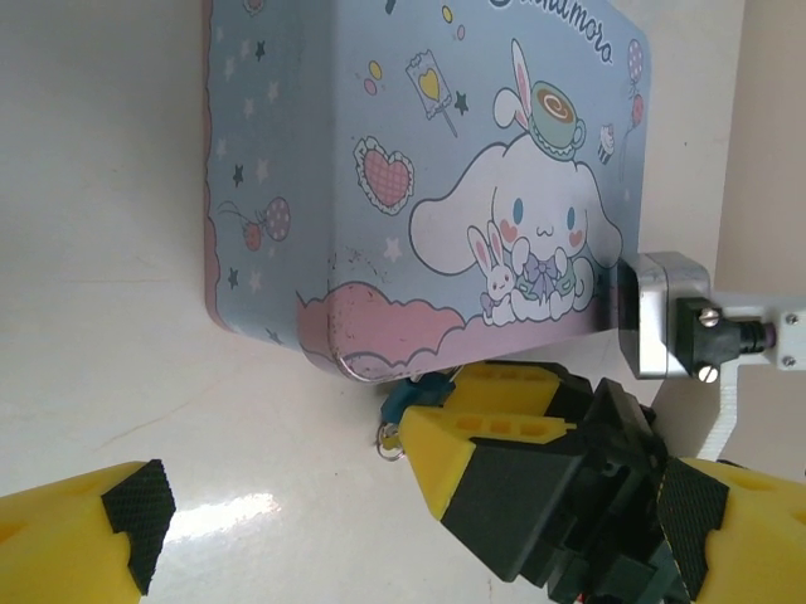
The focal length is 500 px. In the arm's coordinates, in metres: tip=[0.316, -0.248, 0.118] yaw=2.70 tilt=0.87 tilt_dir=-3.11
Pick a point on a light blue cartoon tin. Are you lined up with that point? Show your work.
Light blue cartoon tin: at (441, 189)
Where the gripper would land, going straight down: (190, 389)
Error right in the image ≈ 0.034 m
Error up in the image ≈ 0.060 m
Image right, in the arm's axes = (cos(yaw), sin(yaw)) = (cos(2.70), sin(2.70)) = (-0.904, 0.427)
Image up, in the arm's axes = (-sin(yaw), cos(yaw)) = (-0.427, -0.904)
Move = error right × image right + error up × image up = 0.034 × (-0.904, 0.427) + 0.060 × (-0.427, -0.904) = (-0.056, -0.040) m
New position = tip + move = (0.316, -0.248) + (-0.056, -0.040) = (0.260, -0.288) m
Length of the move = √((-0.056)² + (-0.040)²) = 0.069 m
Lined up (within 0.02 m)? 0.069 ≥ 0.02, so no
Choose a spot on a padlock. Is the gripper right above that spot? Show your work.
Padlock: at (422, 397)
Where the gripper would land, going straight down: (190, 389)
Error right in the image ≈ 0.093 m
Error up in the image ≈ -0.020 m
Image right, in the arm's axes = (cos(yaw), sin(yaw)) = (cos(2.70), sin(2.70)) = (-0.904, 0.427)
Image up, in the arm's axes = (-sin(yaw), cos(yaw)) = (-0.427, -0.904)
Move = error right × image right + error up × image up = 0.093 × (-0.904, 0.427) + (-0.020) × (-0.427, -0.904) = (-0.076, 0.058) m
New position = tip + move = (0.316, -0.248) + (-0.076, 0.058) = (0.240, -0.190) m
Length of the move = √((-0.076)² + 0.058²) = 0.096 m
Lined up (within 0.02 m)? 0.096 ≥ 0.02, so no
